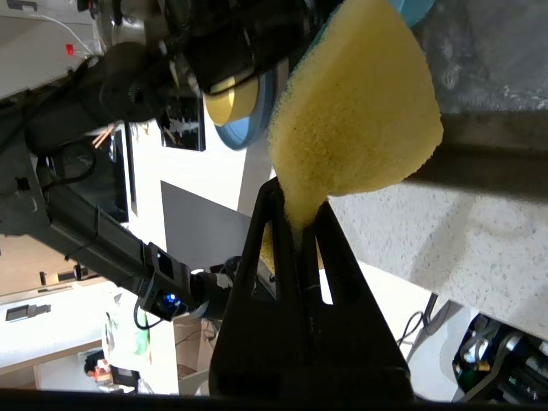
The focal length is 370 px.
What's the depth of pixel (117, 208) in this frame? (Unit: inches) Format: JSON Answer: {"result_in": 56.7}
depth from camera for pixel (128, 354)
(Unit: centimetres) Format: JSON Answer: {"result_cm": 159.9}
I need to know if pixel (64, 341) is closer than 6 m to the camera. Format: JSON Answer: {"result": true}
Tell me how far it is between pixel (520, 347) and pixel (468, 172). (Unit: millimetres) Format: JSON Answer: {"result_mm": 775}
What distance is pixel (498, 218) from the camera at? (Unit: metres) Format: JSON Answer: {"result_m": 0.292}
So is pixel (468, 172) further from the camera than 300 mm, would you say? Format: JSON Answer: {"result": true}
